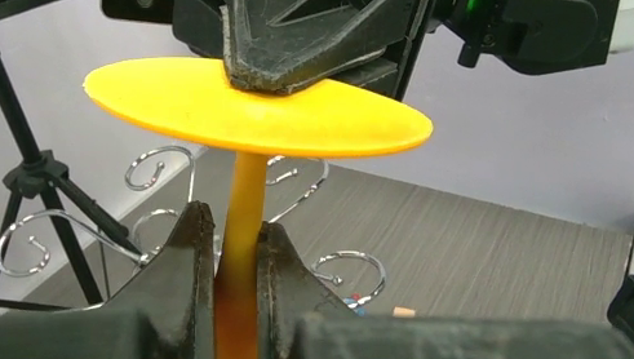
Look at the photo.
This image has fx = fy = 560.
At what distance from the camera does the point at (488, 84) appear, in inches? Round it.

32 in

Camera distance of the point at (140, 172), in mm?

961 mm

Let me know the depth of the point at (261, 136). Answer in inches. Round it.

4 in

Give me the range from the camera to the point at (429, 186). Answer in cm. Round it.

91 cm

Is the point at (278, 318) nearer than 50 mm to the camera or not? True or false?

false

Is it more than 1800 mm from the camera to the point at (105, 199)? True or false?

false

